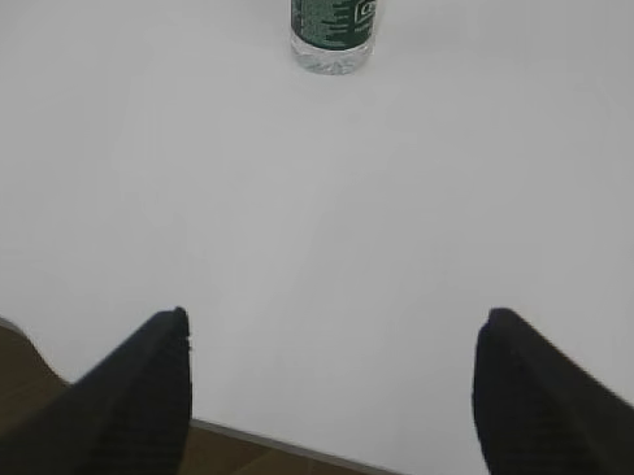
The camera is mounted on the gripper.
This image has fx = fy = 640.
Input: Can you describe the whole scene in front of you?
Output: I'm looking down at a mostly empty white tabletop, with a brown floor showing past its lower edge. At the top of the view is the lower part of a clear container with a dark green label. Two dark gripper fingers reach in from the bottom of the picture.
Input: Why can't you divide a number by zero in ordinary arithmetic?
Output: Because no number multiplied by zero can give back a nonzero number, and zero divided by zero has no single answer.
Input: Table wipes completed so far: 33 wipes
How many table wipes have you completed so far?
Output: 33 wipes
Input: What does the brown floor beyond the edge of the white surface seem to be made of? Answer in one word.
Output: Wood
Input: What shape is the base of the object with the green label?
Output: Round
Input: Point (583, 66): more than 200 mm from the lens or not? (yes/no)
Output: Yes.
